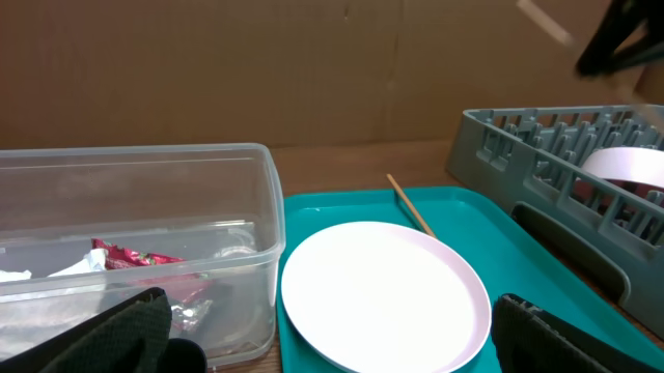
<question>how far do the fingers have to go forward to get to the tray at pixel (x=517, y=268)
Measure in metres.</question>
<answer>Approximately 0.221 m.</answer>
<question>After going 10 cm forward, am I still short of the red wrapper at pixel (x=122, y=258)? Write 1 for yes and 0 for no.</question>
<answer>1</answer>
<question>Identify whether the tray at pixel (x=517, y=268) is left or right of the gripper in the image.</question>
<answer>Right, I think.</answer>
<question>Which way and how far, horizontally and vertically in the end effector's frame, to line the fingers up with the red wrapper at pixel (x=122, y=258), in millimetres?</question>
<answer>It's 173 mm left and 102 mm down in the gripper's frame.</answer>
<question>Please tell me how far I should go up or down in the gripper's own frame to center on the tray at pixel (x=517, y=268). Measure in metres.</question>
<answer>For the arm to point straight at the tray at pixel (x=517, y=268), its up/down shift in gripper coordinates is 0.169 m down.</answer>
